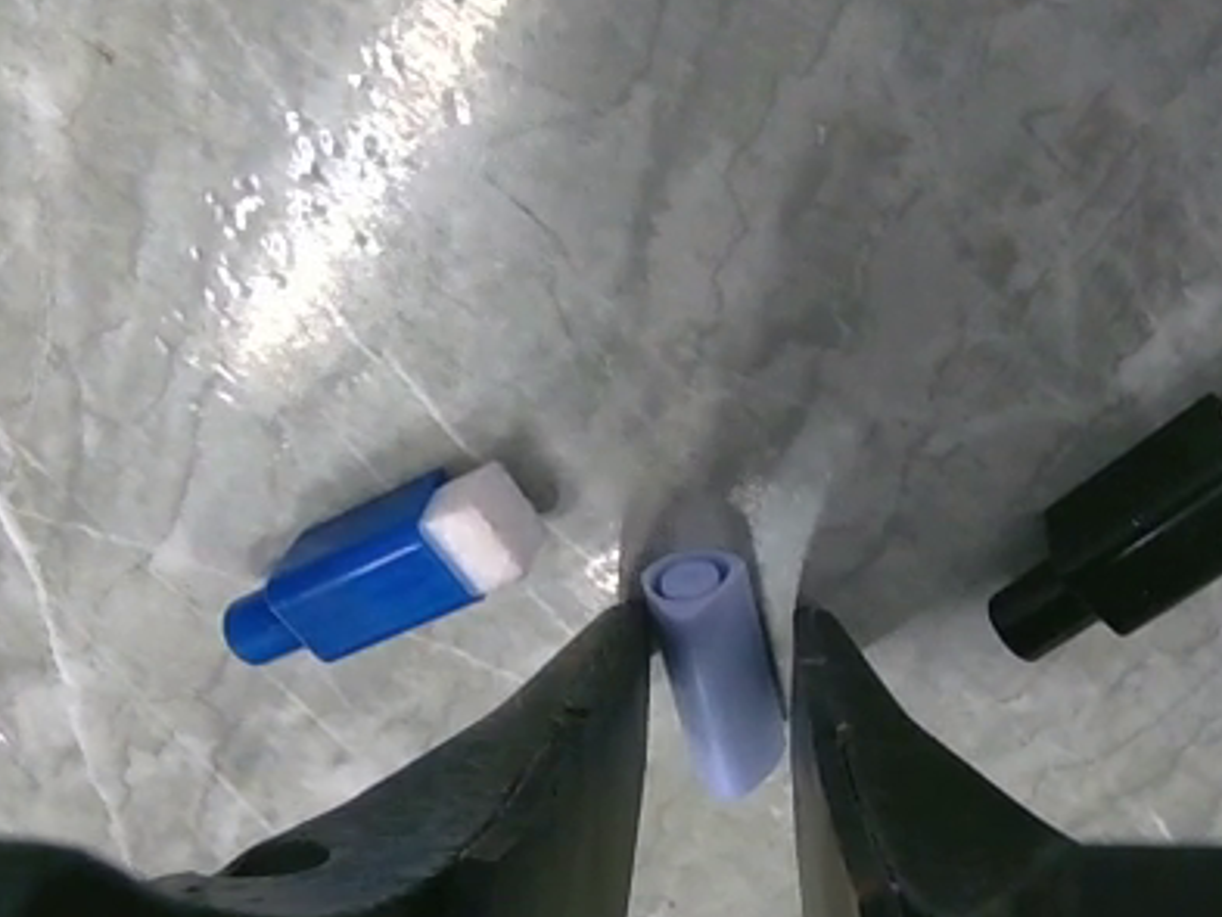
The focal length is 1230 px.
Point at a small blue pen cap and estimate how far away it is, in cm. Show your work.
Pixel: (694, 589)
Edges: (673, 685), (769, 657)
Span in pixels = sqrt((769 - 673)**2 + (685 - 657)**2) = 100 px
True span ~ 1.2 cm
Depth = focal length * true span / span in pixels = 1230 * 1.2 / 100 = 14.8 cm
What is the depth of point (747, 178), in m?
0.118
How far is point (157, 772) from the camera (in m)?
0.176
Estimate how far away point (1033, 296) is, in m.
0.122
